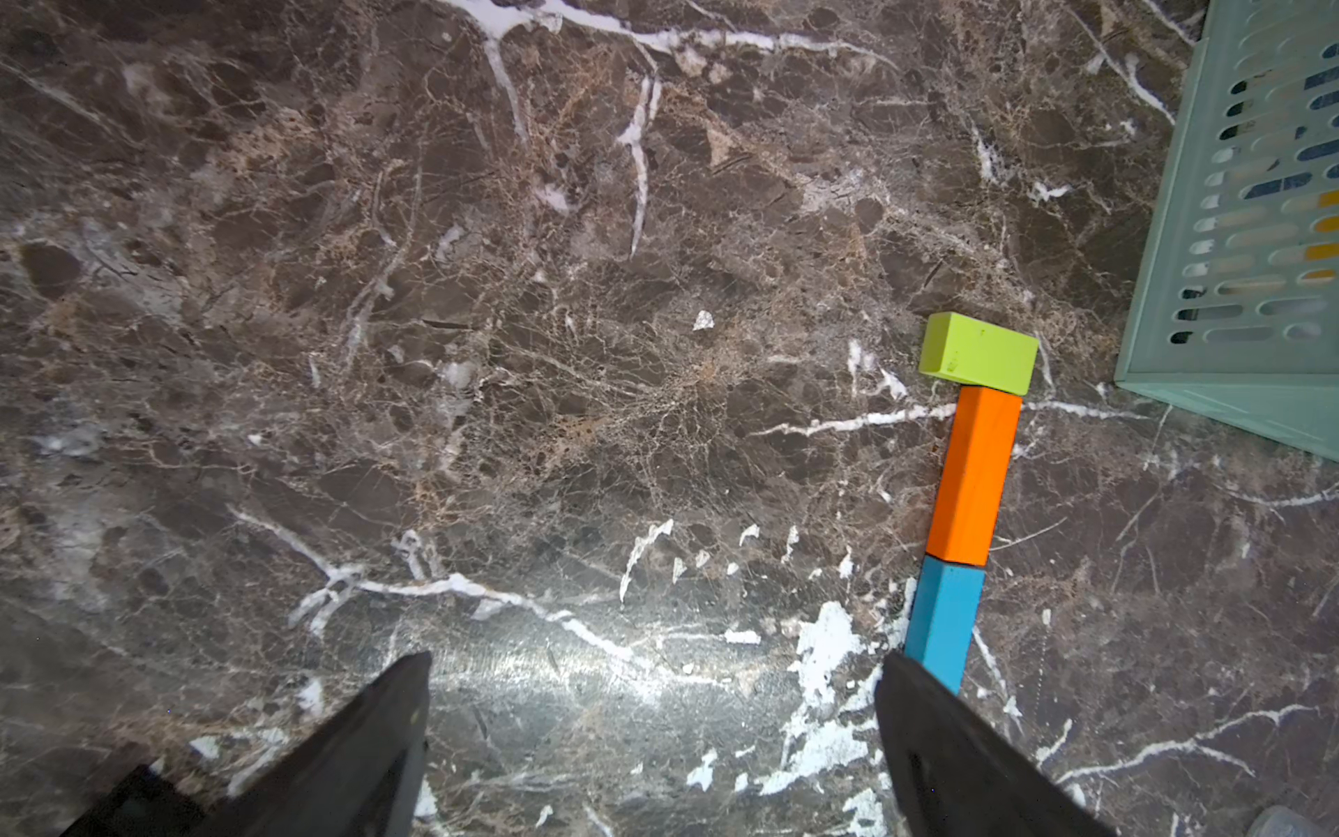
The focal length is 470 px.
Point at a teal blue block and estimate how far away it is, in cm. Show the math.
Location: (950, 585)
Opposite edges: (910, 617), (972, 631)
Apparent size = √((972 − 910)² + (631 − 617)²) = 64 px
Actual size ≈ 3.4 cm
Distance from the camera = focal length × actual size ÷ apparent size = 470 × 3.4 ÷ 64 = 25.0 cm
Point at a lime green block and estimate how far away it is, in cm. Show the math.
Location: (978, 353)
Opposite edges: (971, 384), (986, 323)
Apparent size = √((986 − 971)² + (384 − 323)²) = 63 px
Actual size ≈ 3.1 cm
Distance from the camera = focal length × actual size ÷ apparent size = 470 × 3.1 ÷ 63 = 23.1 cm
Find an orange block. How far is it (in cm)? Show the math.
Location: (987, 408)
Opposite edges: (954, 563), (993, 389)
Apparent size = √((993 − 954)² + (563 − 389)²) = 178 px
Actual size ≈ 9.0 cm
Distance from the camera = focal length × actual size ÷ apparent size = 470 × 9.0 ÷ 178 = 23.8 cm
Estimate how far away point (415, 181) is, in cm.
18.5
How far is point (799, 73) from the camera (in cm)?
22.2
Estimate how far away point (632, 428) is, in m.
0.217
